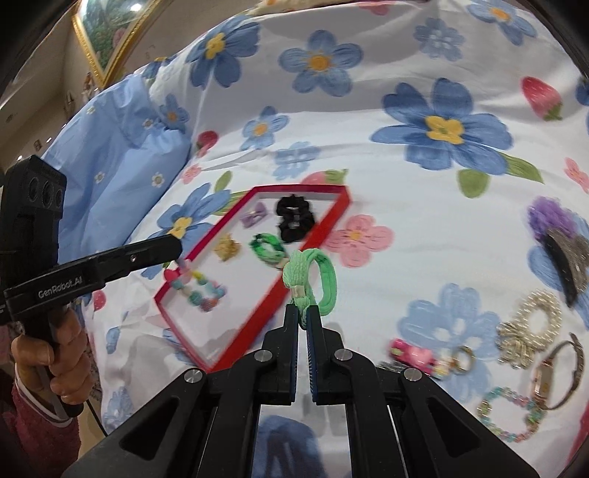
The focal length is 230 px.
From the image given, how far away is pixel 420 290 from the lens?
19.1 cm

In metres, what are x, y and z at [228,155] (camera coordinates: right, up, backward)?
(-0.192, 0.262, -0.553)

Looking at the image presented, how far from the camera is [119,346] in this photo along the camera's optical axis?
23.0 cm

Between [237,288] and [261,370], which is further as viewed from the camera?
[237,288]

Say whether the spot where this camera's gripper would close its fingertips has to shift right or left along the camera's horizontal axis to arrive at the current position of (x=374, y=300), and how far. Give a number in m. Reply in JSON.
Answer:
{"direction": "right", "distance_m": 0.071}

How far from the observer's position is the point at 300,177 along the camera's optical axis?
1.330 feet

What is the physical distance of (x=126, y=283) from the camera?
16.11 inches

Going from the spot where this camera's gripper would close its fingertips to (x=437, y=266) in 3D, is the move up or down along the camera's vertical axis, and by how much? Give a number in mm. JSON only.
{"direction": "up", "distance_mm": 22}

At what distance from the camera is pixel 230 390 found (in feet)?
0.199

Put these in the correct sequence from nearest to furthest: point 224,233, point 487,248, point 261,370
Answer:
1. point 261,370
2. point 487,248
3. point 224,233

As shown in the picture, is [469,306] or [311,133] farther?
[311,133]

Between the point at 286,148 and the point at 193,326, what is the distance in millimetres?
394

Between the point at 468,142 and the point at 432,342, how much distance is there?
1.140ft

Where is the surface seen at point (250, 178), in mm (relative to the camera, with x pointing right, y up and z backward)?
(-105, 161, -472)

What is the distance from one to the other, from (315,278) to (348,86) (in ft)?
1.323

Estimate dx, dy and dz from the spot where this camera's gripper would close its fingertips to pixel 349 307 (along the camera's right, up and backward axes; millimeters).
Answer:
(47, -17, -82)

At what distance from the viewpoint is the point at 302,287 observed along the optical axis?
0.429ft

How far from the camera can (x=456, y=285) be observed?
0.176 metres

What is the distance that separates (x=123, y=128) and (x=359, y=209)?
91.4 cm

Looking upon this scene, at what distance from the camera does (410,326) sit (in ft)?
0.574

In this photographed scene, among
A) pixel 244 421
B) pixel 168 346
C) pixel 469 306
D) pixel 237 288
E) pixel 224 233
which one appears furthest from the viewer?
pixel 224 233

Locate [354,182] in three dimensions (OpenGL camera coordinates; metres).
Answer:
(0.083, 0.104, -0.322)

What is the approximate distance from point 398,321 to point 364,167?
24.8 centimetres

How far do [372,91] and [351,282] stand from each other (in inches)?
15.57

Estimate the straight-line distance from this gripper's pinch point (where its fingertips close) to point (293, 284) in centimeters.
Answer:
1.9

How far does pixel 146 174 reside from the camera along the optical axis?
0.570 metres

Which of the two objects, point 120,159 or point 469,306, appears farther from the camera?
point 120,159
